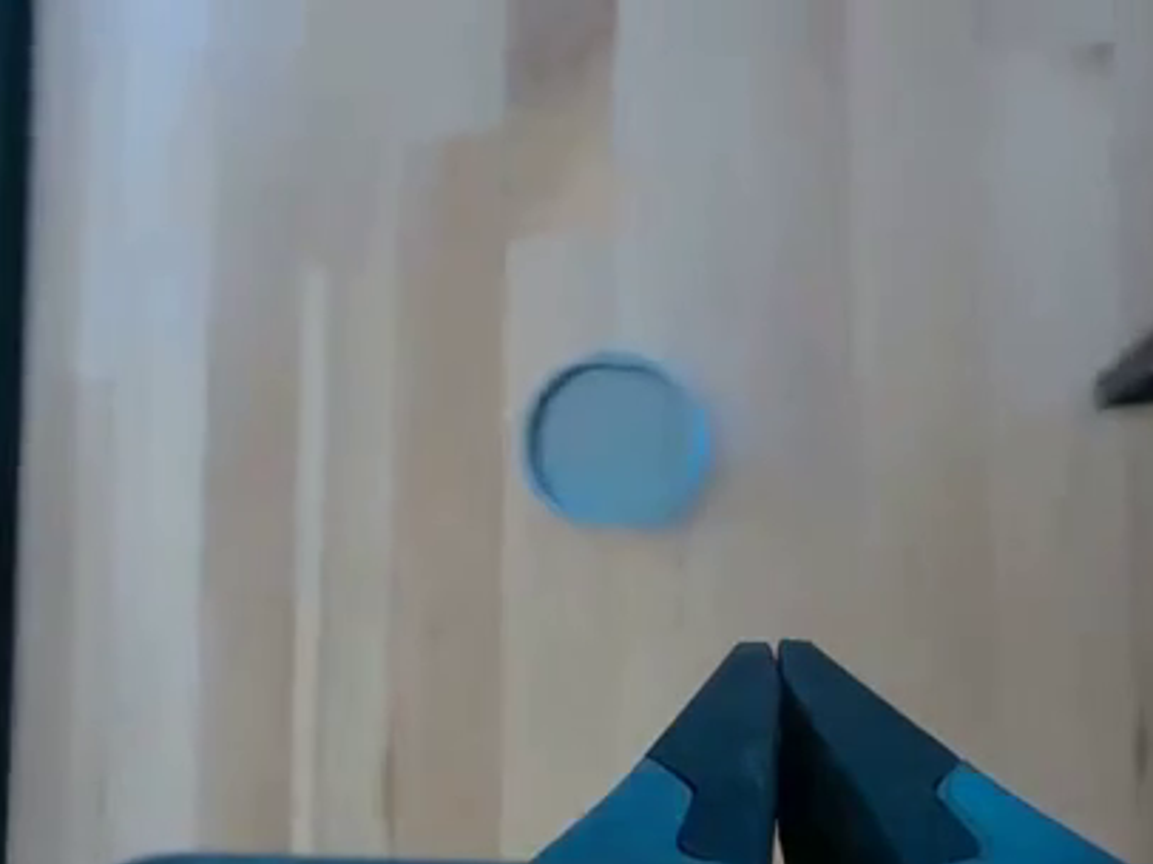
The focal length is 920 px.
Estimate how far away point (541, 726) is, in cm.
36.4
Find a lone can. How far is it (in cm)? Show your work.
Position in the image: (617, 444)
Opposite edges: (523, 440), (711, 440)
Apparent size = 711 - 523 = 188 px
Real size: about 7.0 cm
Distance from the camera = focal length * real size / apparent size = 920 * 7.0 / 188 = 34.3 cm
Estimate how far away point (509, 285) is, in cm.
37.6
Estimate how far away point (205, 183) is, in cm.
41.0
